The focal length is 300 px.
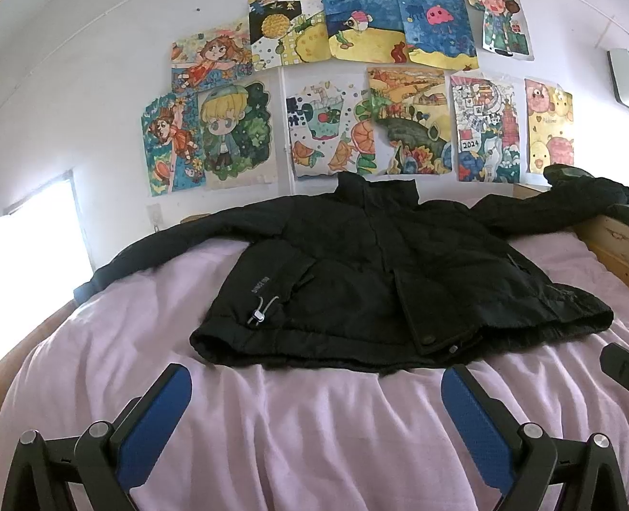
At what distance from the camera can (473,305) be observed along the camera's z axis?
257 millimetres

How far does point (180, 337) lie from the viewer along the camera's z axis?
0.273 metres

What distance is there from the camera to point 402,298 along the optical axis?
307 millimetres

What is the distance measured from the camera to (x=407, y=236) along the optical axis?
537mm

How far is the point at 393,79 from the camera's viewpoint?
78.5cm

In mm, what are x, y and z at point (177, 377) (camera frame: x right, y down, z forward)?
(-53, 46, 98)

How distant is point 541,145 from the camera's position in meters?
0.773

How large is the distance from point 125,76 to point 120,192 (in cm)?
49.0

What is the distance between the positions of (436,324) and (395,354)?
0.054 metres

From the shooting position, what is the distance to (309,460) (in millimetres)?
148

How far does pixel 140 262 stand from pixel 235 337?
28.7 cm

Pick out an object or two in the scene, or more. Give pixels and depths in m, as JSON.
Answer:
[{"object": "black jacket", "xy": [389, 283], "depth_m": 0.354}]

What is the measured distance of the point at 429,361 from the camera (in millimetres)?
228

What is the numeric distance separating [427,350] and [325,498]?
6.06 inches

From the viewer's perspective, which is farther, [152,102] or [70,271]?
[70,271]

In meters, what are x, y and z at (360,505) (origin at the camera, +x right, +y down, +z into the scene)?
(0.026, 0.137, 0.117)

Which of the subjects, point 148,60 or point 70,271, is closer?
point 148,60

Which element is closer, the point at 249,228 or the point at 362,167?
the point at 249,228
